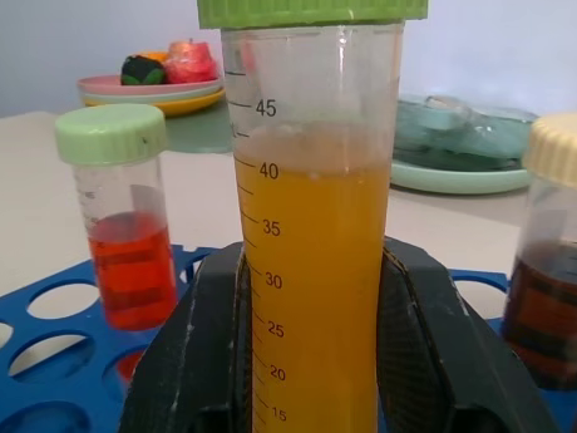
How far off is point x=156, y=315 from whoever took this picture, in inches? About 6.9 inches.
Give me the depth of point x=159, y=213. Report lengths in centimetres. About 16.3 centimetres.
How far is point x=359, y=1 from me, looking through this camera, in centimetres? About 6.3 centimetres.
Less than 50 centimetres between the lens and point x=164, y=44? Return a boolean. False
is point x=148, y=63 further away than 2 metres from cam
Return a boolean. False
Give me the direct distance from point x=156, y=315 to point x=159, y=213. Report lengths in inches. About 1.5 inches.
